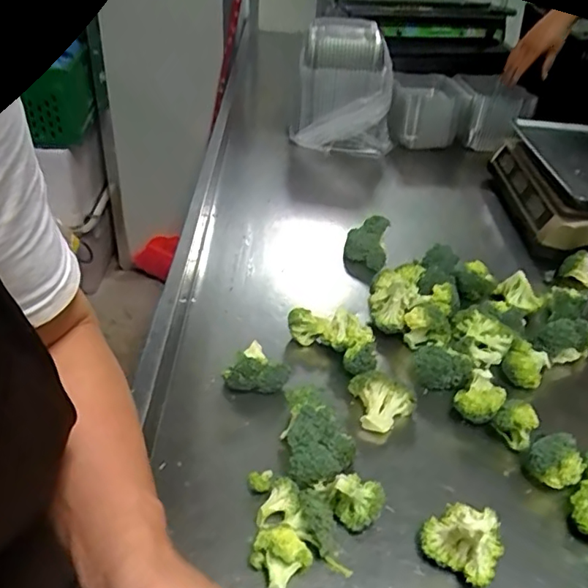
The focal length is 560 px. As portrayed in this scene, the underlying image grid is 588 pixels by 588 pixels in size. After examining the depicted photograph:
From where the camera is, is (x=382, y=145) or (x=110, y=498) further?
(x=382, y=145)

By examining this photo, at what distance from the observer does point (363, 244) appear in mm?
802

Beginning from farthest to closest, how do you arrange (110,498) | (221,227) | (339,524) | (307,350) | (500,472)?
(221,227)
(307,350)
(500,472)
(339,524)
(110,498)

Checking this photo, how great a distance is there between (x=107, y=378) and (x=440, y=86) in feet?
3.300

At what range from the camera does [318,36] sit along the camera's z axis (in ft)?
3.390

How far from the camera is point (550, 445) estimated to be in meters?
0.530

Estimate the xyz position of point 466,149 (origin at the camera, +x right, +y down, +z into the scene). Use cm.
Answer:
(33.8, -28.3, 109.9)

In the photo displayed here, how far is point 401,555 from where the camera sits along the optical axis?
46.9 centimetres

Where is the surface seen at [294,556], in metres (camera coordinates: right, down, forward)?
(0.000, 0.207, 0.440)

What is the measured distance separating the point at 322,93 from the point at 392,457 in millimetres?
725

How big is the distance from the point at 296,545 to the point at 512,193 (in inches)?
28.06

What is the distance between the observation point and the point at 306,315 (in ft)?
2.184

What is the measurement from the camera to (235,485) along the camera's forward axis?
522mm

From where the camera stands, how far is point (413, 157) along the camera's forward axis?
111.8 cm

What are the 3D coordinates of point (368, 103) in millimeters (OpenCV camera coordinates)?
(139, -353, 1039)

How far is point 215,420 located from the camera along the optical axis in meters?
0.579

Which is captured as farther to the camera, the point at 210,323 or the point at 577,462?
the point at 210,323

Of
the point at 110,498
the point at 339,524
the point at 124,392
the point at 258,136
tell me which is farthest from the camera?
the point at 258,136

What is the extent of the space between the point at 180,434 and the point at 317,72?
73.2cm

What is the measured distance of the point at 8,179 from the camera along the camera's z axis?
0.258 metres

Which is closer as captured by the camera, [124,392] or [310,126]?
[124,392]

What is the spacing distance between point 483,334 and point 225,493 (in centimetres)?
34.1

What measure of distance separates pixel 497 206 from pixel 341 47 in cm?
40.5
